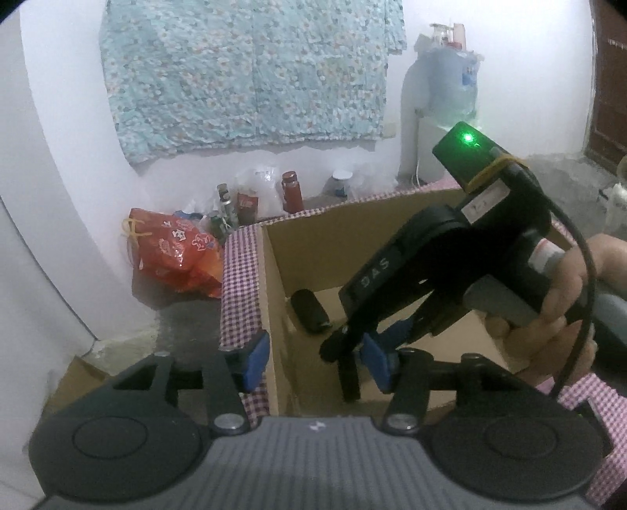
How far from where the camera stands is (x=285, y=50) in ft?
3.391

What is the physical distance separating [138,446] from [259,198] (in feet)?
4.682

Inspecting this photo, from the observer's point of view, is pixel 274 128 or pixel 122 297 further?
pixel 274 128

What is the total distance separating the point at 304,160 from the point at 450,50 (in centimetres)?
95.9

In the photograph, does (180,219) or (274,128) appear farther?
(274,128)

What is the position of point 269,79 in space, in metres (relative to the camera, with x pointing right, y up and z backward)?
(-0.197, 0.805, -1.101)

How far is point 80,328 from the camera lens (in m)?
0.865

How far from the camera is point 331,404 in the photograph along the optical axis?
0.269 meters

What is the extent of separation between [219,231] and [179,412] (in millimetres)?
1273

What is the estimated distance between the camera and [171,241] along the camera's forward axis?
2.851 ft

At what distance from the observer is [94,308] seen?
83.7 centimetres

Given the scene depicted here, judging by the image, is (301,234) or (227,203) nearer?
(301,234)

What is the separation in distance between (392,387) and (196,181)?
4.629 feet

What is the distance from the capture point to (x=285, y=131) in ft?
4.199

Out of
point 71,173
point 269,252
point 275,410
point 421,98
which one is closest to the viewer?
point 275,410

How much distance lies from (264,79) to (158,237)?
2.676 feet

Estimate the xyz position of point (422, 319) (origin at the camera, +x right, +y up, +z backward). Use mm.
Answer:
(83, -44, -208)

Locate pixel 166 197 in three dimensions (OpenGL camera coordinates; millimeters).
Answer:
(-732, 314, -1291)

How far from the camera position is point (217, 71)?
100.3 cm

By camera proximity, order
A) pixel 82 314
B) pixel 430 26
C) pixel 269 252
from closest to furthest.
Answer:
pixel 269 252, pixel 82 314, pixel 430 26

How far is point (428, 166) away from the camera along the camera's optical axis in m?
1.493

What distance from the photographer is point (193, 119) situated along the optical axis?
1.100 metres

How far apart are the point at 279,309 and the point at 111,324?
3.249ft
